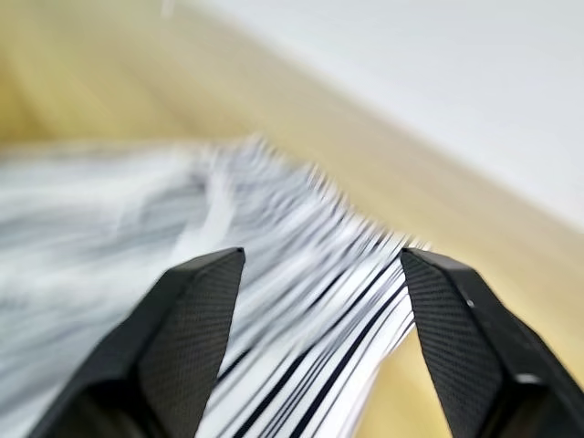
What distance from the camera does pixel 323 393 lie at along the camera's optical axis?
0.179 meters

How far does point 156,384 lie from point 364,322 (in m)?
0.188

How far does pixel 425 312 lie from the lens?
82 millimetres

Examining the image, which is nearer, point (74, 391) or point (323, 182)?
point (74, 391)

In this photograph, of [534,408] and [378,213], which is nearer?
[534,408]

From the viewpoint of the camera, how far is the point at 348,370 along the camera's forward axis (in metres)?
0.193

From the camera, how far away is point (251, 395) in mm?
167

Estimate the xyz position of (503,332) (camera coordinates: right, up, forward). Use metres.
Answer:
(0.042, -0.020, 0.057)

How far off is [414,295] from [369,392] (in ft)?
0.420

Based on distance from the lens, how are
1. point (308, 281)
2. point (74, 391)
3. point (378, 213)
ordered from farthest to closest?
point (378, 213)
point (308, 281)
point (74, 391)

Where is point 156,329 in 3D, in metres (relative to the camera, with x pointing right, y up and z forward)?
(-0.029, -0.019, 0.057)

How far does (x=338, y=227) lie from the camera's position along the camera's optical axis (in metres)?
0.287

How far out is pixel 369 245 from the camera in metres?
0.285

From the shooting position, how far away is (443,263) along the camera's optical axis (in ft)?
0.257

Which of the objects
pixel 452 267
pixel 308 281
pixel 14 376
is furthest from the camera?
pixel 308 281

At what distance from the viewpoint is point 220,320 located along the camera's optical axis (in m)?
0.083

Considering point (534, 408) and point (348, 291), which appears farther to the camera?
point (348, 291)

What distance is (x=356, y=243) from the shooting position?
0.280 m

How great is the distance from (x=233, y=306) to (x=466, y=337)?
6.7 centimetres

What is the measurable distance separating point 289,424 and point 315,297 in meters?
0.087

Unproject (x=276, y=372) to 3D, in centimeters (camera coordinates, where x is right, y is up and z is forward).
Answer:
(-1.3, -8.9, 17.8)

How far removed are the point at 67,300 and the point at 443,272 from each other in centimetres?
21.5

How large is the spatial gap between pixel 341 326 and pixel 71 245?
8.10 inches
